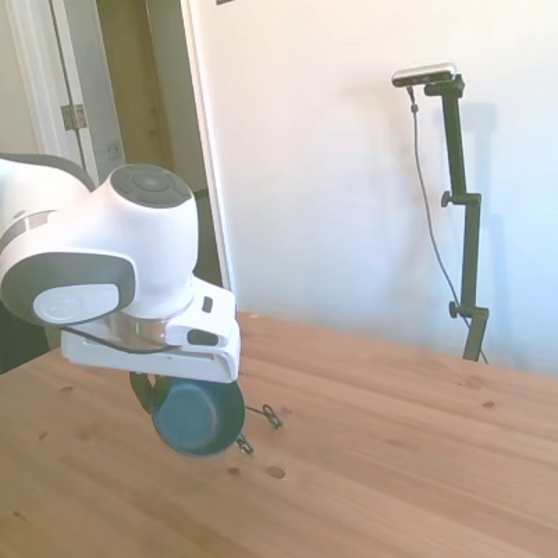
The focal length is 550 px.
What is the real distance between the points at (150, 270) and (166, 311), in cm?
5.8
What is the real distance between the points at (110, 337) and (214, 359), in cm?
11.5
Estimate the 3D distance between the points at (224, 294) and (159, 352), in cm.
9.6
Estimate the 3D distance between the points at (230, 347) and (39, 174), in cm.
25.6
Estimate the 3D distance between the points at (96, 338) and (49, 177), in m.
0.186
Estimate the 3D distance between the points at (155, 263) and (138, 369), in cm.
20.0
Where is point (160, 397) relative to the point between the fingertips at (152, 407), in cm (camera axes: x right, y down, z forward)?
1.6, -2.2, -3.3
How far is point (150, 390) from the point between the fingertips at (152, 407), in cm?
4.4
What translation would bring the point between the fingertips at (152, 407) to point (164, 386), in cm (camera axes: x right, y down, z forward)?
2.3, -3.9, -4.7
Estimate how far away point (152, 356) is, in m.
0.603
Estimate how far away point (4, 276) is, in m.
0.447
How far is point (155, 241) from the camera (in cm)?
47.0
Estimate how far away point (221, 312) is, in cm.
57.0
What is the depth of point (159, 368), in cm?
61.4
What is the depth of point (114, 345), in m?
0.596
